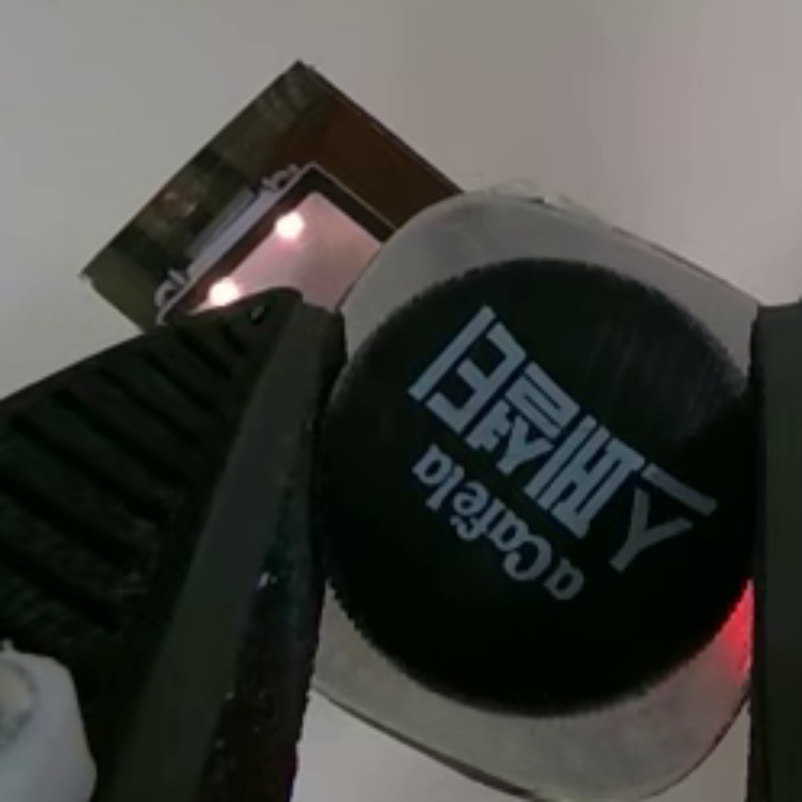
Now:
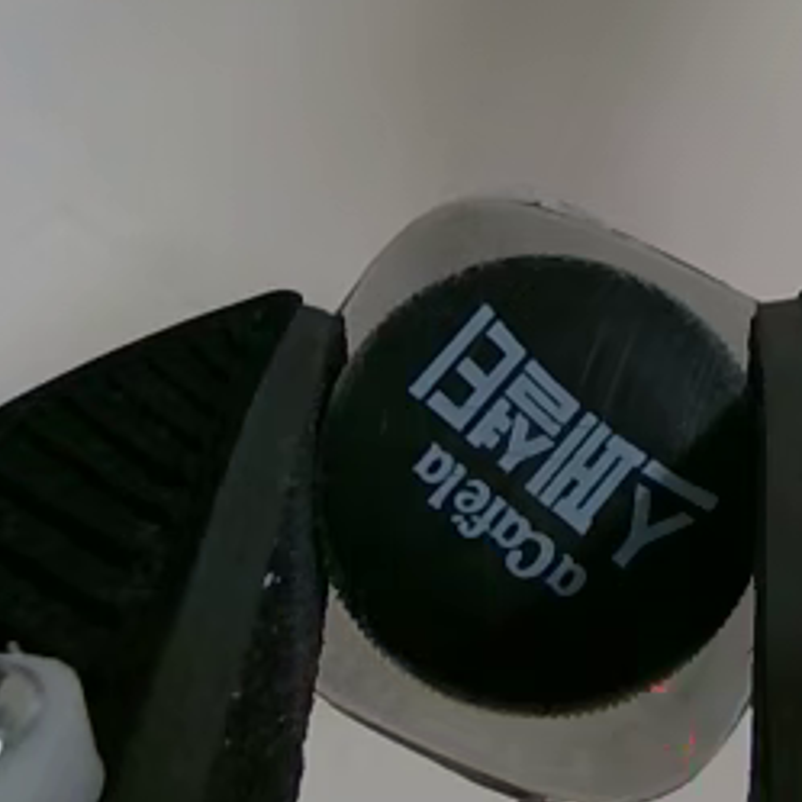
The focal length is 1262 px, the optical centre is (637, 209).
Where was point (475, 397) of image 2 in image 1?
moved
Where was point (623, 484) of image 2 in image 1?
moved
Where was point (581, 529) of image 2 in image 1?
moved
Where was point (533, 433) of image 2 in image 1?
moved
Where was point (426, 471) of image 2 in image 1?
moved
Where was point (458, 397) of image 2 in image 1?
moved
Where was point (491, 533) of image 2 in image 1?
moved
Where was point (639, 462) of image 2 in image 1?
moved
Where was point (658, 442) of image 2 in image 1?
moved
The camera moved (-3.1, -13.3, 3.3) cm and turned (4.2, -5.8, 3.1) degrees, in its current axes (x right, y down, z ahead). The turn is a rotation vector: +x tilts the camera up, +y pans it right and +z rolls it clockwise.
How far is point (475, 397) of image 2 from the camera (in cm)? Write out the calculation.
In image 1: it moved, so can't triangulate
Depth by eye ~ 10.8 cm
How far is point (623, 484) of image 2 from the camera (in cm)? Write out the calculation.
In image 1: it moved, so can't triangulate
Depth by eye ~ 10.8 cm
